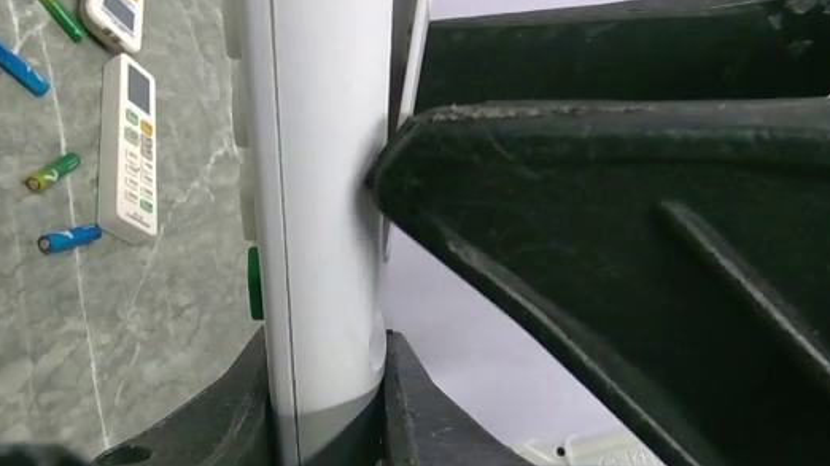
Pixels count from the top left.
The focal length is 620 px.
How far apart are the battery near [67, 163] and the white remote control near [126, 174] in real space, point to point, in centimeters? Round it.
Roughly 4 cm.
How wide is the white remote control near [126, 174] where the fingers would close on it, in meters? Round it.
That'd be about 0.04 m.
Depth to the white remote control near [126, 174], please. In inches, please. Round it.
Around 16 in.
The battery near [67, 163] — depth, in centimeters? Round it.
Approximately 38 cm.
